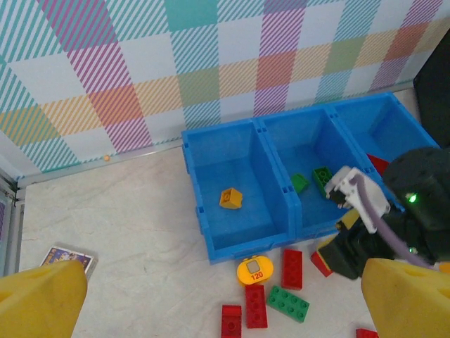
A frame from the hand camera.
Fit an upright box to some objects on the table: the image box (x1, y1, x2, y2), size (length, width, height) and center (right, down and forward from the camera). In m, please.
- blue plastic bin: [182, 120, 296, 263]; [0.235, 0.155, 0.111]; [0.019, 0.042, 0.525] m

